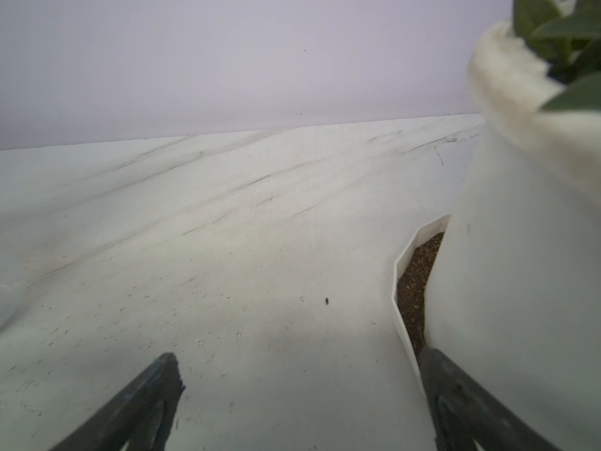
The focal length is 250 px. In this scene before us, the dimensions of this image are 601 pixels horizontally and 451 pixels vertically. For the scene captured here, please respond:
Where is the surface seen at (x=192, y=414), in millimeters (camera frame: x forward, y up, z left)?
(144, -99, 61)

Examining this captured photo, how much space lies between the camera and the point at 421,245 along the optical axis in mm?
193

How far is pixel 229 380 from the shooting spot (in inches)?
6.06

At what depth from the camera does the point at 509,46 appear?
0.069 meters

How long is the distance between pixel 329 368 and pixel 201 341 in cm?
8.6

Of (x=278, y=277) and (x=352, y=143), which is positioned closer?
(x=278, y=277)

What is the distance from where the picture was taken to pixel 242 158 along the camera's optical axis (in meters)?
0.318

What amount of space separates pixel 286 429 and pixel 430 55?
16.02 inches

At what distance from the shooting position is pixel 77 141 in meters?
0.417

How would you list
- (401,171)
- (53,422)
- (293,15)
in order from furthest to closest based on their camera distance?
(293,15), (401,171), (53,422)

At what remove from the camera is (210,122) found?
1.285ft

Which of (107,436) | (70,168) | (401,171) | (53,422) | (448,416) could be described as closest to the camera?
(107,436)

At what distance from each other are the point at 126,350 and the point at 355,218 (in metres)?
0.197

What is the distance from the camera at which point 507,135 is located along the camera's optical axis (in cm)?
6.4

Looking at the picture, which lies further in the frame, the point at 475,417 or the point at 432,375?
the point at 432,375

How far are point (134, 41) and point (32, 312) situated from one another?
12.32 inches

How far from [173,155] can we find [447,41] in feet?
1.249

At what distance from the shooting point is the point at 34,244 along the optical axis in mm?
243

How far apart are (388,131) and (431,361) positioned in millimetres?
300

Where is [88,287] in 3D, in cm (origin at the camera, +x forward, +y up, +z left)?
(20.5, -4.7, 17.2)

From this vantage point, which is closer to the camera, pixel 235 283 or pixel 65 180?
pixel 235 283

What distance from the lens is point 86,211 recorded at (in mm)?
271

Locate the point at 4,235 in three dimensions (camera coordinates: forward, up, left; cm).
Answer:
(25.4, -1.0, 30.1)
